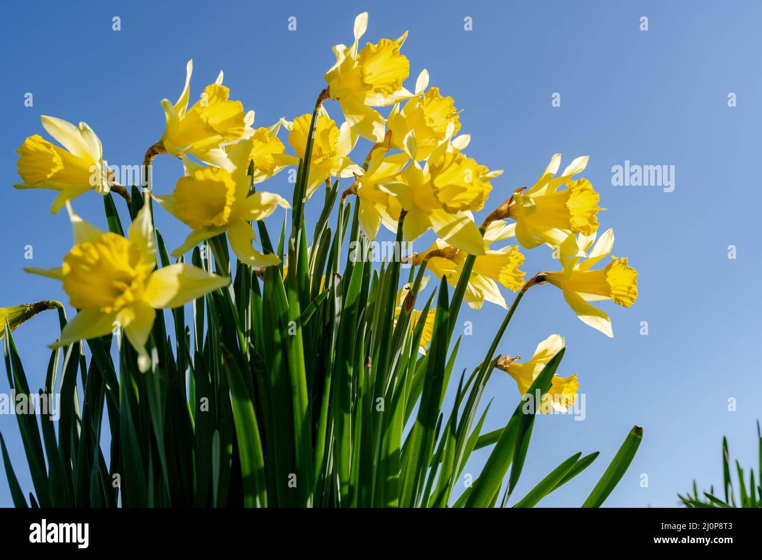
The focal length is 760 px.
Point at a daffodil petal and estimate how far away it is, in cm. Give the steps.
Pixel: (180, 285)
Edge pixels: (145, 293), (228, 277)
Apparent size = sqrt((228 - 145)^2 + (293 - 277)^2) = 85 px
Physical size: about 3.8 cm
Depth = focal length * physical size / apparent size = 760 * 3.8 / 85 = 34.0 cm
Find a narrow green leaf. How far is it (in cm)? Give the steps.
Pixel: (616, 468)
Edge pixels: (591, 506), (642, 428)
Apparent size = sqrt((642 - 591)^2 + (506 - 428)^2) = 93 px
Physical size: about 5.7 cm
Depth = focal length * physical size / apparent size = 760 * 5.7 / 93 = 46.6 cm
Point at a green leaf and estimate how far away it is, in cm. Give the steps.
Pixel: (247, 436)
Edge pixels: (225, 348), (259, 506)
Apparent size = sqrt((259 - 225)^2 + (506 - 348)^2) = 162 px
Physical size: about 8.3 cm
Depth = focal length * physical size / apparent size = 760 * 8.3 / 162 = 38.9 cm
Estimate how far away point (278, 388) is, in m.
0.42
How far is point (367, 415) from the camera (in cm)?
42.5
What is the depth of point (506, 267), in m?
0.48
